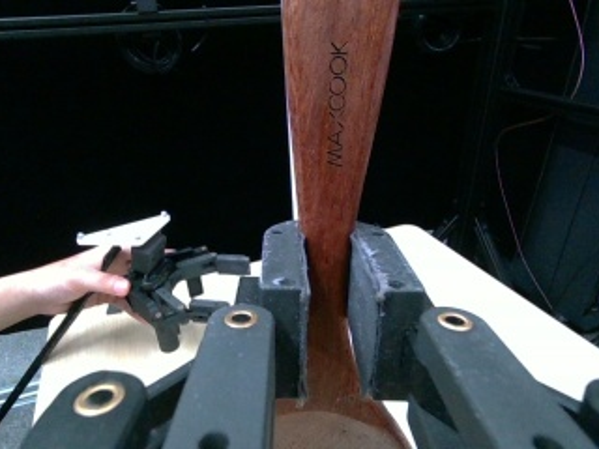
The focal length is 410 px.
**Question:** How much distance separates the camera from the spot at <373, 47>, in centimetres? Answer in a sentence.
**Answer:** The camera is 7.4 centimeters from the spot at <373, 47>.

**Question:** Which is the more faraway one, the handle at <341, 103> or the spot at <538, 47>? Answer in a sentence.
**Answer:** The spot at <538, 47> is the farther one.

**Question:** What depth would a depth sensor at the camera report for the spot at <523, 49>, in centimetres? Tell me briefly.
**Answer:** Roughly 124.3 centimeters.

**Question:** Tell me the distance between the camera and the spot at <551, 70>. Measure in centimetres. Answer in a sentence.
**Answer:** It's 118.6 centimeters away.

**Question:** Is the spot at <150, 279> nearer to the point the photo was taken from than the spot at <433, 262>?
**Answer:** yes

